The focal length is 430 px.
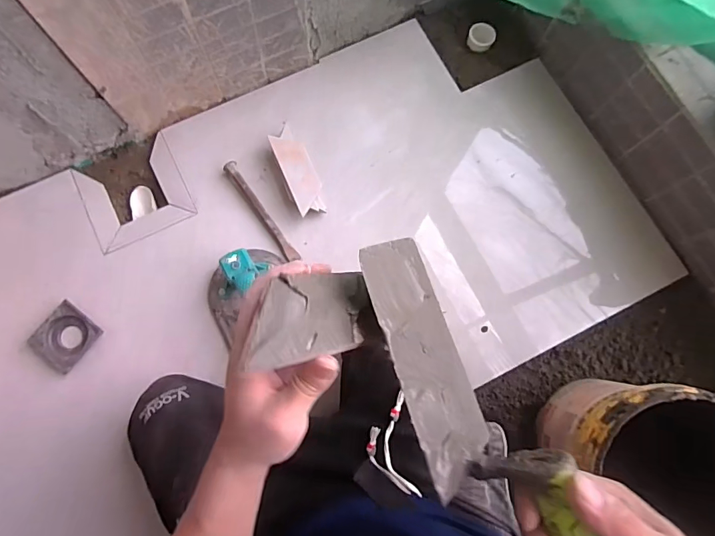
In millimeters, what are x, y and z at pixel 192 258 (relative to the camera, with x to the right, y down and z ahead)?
(-318, -18, 809)

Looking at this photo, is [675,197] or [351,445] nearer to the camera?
[351,445]

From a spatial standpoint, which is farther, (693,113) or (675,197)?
(675,197)

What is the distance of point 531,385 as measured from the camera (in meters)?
0.803

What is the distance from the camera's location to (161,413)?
622 millimetres

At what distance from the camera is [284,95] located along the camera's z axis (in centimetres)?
89.1

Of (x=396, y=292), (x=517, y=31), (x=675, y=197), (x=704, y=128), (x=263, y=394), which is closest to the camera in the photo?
(x=263, y=394)

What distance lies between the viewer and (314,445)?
530 mm

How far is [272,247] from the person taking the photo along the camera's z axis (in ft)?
2.683

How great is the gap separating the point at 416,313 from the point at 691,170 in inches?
27.67

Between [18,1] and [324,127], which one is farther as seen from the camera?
[324,127]

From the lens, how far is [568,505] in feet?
0.885

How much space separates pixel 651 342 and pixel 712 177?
0.998 feet

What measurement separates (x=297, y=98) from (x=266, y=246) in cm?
32.1

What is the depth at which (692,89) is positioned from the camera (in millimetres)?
738

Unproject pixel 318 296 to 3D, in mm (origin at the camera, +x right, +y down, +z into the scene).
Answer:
(-26, 19, 281)

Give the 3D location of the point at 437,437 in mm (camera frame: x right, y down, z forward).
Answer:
(53, 115, 294)

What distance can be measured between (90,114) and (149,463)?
60.3cm

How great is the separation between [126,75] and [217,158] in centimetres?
20.4

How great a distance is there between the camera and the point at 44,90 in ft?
2.169

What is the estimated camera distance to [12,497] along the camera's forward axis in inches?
26.10

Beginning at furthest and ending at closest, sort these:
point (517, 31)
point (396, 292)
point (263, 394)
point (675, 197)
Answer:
point (517, 31) → point (675, 197) → point (396, 292) → point (263, 394)

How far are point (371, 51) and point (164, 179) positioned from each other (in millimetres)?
514
